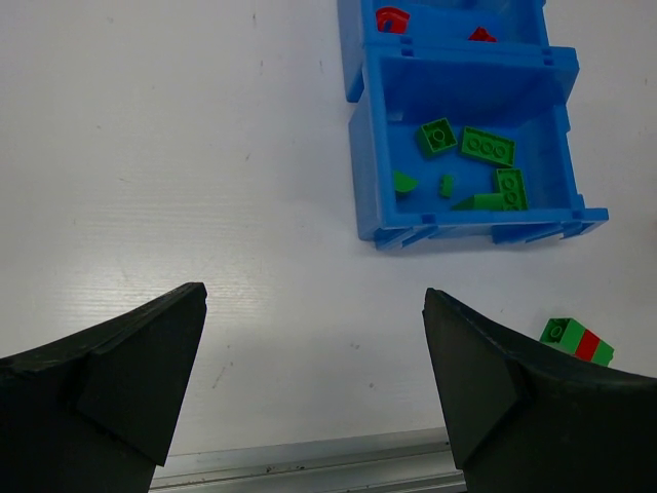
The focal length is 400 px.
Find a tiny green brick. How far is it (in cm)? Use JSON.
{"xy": [482, 200], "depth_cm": 38.6}
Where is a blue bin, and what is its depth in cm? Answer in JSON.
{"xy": [511, 97], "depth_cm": 39.8}
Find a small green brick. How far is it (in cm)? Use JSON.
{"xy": [509, 180], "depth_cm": 44.2}
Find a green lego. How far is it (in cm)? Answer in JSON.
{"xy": [496, 149], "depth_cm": 44.1}
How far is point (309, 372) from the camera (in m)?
0.375
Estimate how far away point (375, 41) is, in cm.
32.2
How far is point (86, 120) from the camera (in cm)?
37.6
